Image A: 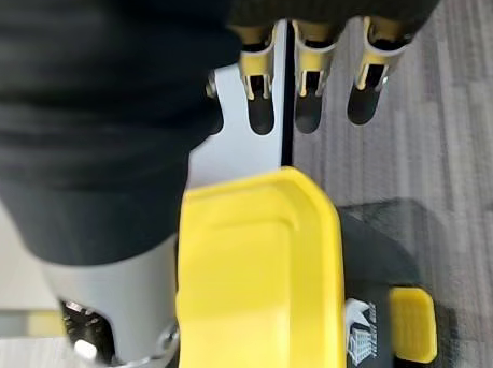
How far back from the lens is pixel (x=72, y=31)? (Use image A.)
about 4.2 centimeters

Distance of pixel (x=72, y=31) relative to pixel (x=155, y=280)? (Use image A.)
about 4.1 centimeters

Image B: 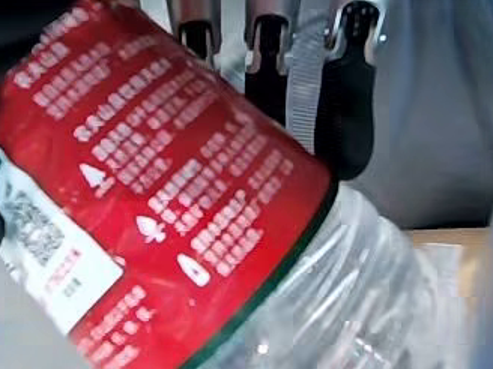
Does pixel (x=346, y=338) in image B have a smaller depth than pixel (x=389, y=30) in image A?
yes

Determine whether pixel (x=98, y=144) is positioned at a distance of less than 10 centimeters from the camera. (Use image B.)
yes

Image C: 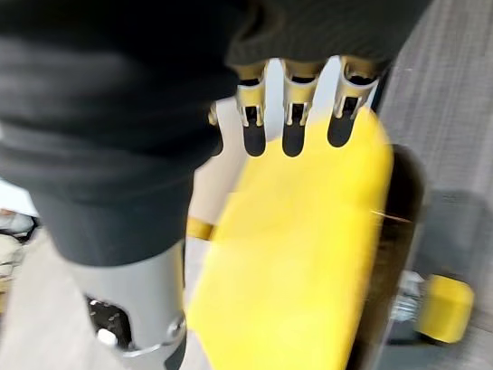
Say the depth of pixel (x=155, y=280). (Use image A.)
about 6.1 centimeters

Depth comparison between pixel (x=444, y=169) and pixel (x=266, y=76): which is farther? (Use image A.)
pixel (x=444, y=169)

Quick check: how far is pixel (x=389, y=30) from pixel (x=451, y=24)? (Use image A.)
about 73.8 centimeters

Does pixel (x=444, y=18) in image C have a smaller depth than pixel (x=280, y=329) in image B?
no

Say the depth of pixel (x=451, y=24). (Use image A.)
about 69.1 centimeters

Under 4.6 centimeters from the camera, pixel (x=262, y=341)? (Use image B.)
no

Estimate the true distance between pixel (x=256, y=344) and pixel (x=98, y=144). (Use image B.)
about 4.1 centimeters

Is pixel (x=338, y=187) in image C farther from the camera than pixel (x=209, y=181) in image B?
yes

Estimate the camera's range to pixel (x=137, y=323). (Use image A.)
about 6.2 centimeters

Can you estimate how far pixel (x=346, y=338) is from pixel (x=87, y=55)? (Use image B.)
about 6.6 centimeters

